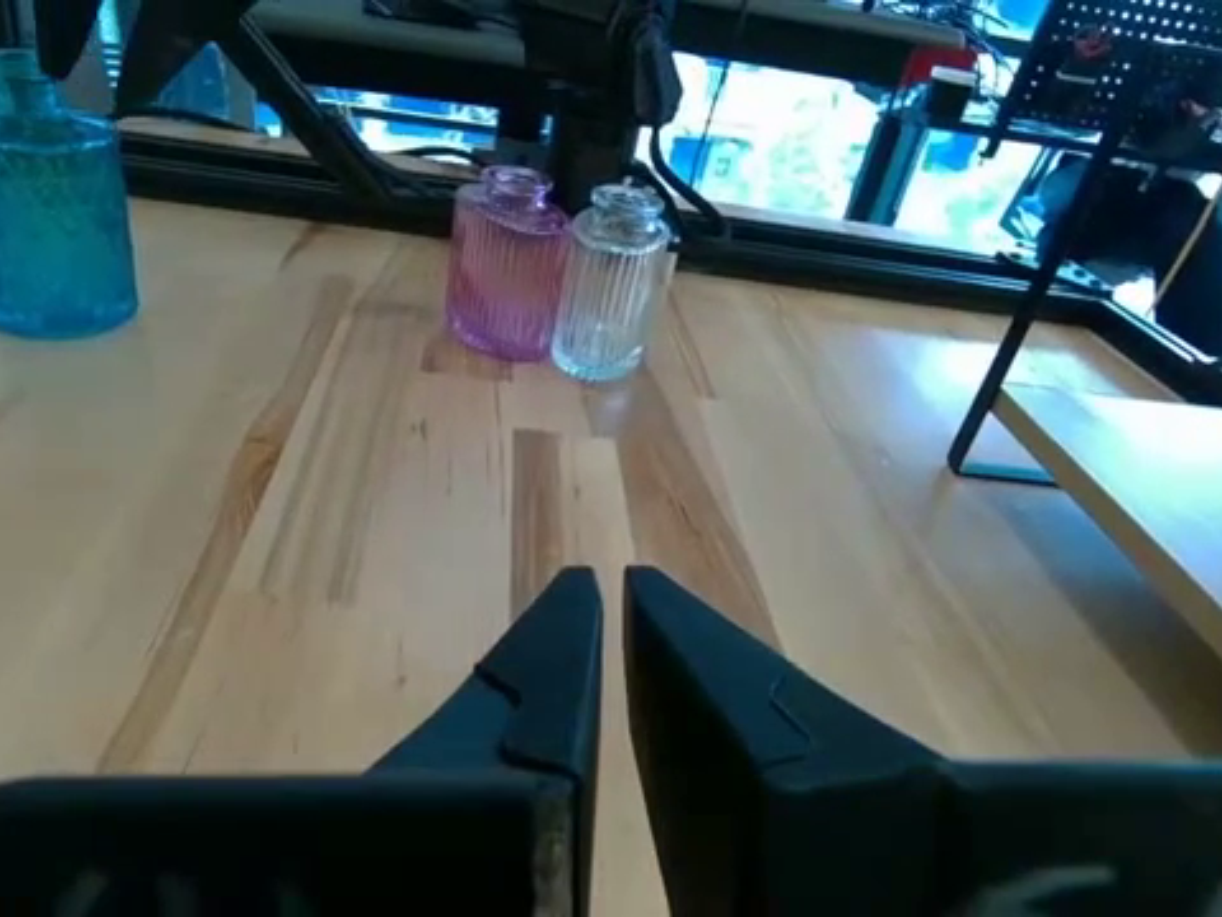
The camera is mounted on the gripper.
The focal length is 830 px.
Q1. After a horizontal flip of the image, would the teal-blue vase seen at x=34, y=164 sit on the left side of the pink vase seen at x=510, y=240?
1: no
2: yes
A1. 1: no

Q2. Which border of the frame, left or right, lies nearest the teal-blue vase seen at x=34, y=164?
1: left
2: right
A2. 1: left

